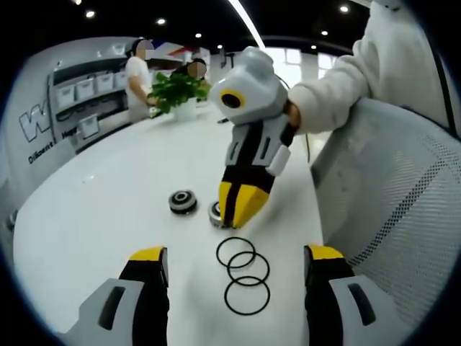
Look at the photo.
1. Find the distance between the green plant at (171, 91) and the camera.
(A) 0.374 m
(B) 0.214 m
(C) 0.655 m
(C) 0.655 m
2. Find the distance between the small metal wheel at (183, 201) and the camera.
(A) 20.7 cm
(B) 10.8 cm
(A) 20.7 cm
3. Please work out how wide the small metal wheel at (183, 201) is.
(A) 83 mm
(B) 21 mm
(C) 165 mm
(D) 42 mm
(D) 42 mm
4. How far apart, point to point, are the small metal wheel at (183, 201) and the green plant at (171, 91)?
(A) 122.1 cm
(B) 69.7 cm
(B) 69.7 cm
